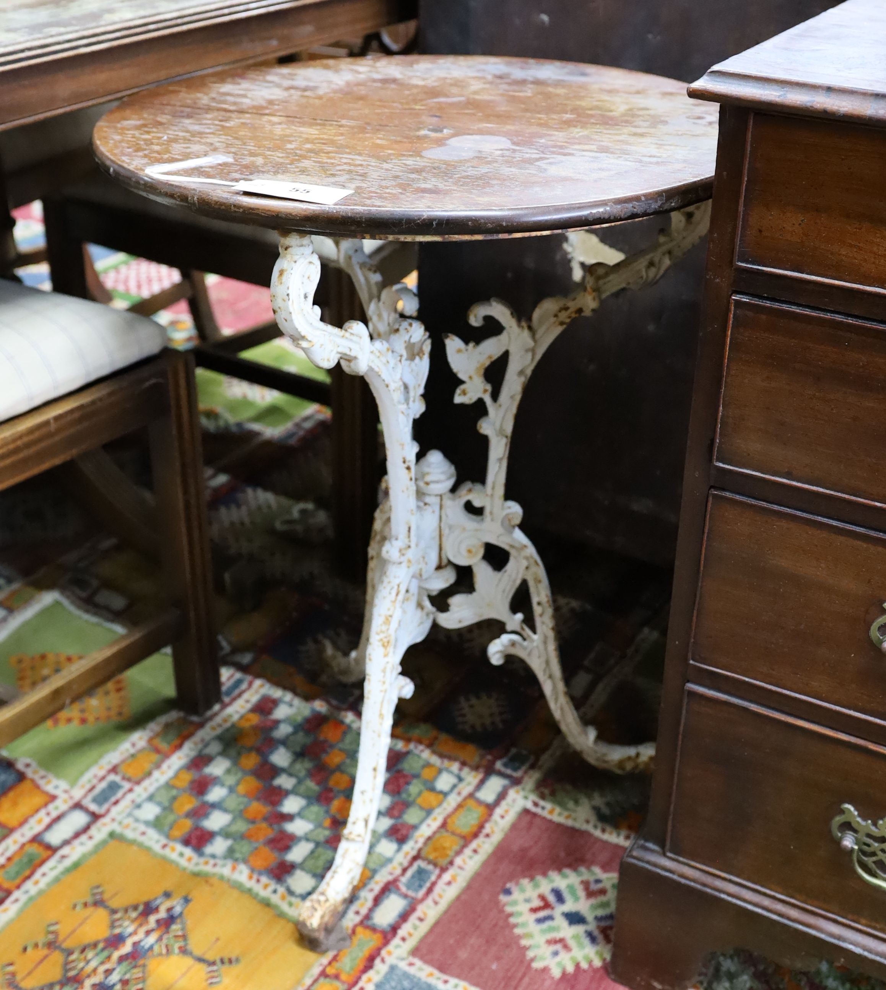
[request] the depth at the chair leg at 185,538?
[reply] 1.79m
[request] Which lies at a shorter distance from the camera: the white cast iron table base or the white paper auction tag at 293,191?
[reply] the white paper auction tag
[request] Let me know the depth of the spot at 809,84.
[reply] 1.19m
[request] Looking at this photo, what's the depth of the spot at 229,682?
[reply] 1.95m
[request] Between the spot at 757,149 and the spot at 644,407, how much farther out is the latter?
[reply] 0.69m
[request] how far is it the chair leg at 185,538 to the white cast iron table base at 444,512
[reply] 0.30m
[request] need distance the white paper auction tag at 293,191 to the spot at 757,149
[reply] 0.34m
